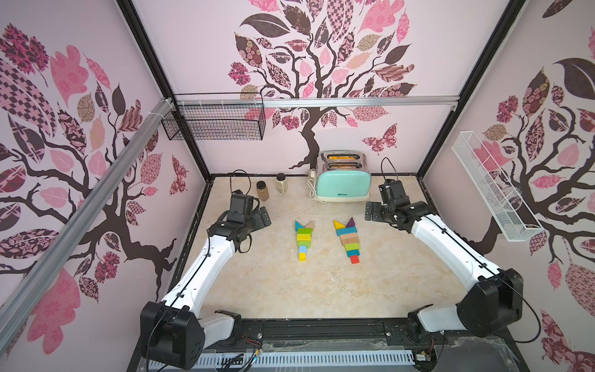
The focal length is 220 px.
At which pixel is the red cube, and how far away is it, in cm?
(354, 259), 92.7 cm
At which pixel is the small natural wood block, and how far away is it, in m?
(311, 225), 1.020 m
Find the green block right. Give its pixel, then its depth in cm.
(348, 246), 96.0 cm
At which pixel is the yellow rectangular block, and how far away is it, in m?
(300, 237), 0.969 m
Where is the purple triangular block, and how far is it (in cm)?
(350, 223), 101.1 cm
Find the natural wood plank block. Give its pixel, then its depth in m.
(345, 239), 0.975 m
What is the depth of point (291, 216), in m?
1.072
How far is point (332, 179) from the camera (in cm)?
102.1
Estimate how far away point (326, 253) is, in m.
0.951
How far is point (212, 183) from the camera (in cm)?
122.4
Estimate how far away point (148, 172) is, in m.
0.816
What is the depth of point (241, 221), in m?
0.620
